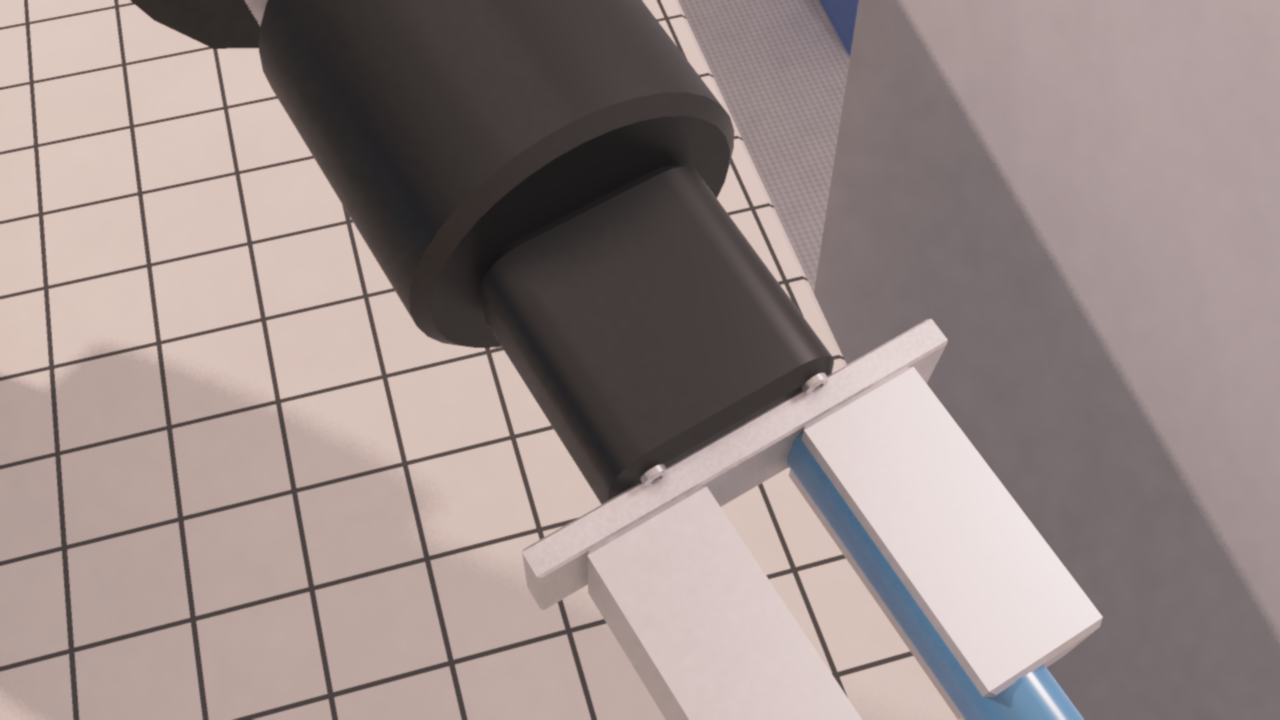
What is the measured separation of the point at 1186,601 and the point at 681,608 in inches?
24.26

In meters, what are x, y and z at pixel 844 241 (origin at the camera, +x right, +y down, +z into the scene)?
(0.169, -0.098, 1.195)

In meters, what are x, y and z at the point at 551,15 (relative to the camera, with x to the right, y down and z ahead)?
(-0.016, -0.062, 0.261)

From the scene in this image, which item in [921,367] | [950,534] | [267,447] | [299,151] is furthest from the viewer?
[299,151]

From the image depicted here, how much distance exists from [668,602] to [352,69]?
4.48 inches

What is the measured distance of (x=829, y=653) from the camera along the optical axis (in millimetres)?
458

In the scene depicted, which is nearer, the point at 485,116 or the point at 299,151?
the point at 485,116

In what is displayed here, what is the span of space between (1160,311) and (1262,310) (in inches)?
3.42

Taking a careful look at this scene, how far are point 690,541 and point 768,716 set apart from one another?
3.2 centimetres

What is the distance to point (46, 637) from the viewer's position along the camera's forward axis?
1.516 feet

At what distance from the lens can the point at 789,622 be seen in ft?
0.788

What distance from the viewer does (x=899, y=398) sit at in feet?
0.846

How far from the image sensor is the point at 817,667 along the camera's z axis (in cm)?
23.7

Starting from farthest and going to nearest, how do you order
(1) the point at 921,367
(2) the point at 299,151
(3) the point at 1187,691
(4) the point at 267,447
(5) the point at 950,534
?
1. (3) the point at 1187,691
2. (2) the point at 299,151
3. (4) the point at 267,447
4. (1) the point at 921,367
5. (5) the point at 950,534

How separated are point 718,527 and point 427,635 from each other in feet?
0.781

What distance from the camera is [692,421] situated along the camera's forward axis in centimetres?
25.1

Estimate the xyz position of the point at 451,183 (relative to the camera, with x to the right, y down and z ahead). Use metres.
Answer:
(-0.033, -0.031, 0.254)

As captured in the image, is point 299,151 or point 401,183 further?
point 299,151

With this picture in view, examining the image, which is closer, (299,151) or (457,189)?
(457,189)

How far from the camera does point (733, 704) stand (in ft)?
0.768

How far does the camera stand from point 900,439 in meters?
0.255

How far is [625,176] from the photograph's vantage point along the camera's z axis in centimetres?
27.1

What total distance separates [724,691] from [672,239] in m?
0.083
